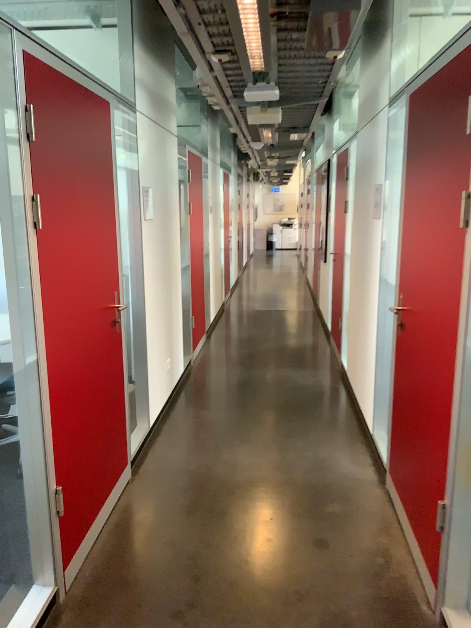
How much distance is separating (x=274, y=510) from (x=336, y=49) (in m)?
2.25

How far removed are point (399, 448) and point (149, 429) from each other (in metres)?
1.80

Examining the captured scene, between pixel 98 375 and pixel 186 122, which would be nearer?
pixel 98 375

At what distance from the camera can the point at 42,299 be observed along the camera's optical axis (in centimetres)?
191

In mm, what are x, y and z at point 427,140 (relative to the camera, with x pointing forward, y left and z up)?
(2172, -801, 696)

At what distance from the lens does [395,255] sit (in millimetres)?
2766

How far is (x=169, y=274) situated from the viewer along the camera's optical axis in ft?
13.9

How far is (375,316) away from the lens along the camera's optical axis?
3.34 metres

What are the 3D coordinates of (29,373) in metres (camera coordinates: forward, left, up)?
(1.92, 0.76, -0.24)

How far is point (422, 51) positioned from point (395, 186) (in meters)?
0.73

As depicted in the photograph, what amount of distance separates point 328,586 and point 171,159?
3222 mm

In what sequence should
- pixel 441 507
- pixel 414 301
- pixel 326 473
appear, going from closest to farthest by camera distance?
pixel 441 507, pixel 414 301, pixel 326 473

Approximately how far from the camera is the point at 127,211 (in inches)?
121

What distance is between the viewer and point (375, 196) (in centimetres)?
359

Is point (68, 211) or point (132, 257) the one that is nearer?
point (68, 211)

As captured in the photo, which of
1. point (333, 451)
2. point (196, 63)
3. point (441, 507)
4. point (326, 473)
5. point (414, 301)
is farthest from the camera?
point (333, 451)

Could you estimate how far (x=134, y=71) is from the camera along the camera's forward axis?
323 centimetres

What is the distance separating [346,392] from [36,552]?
9.78 ft

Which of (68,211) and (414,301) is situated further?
(414,301)

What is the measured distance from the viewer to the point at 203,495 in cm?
291

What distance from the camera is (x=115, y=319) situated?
2760 mm

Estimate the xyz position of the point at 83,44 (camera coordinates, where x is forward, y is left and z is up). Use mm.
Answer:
(4113, 1191, 2073)

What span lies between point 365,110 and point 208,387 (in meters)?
2.55
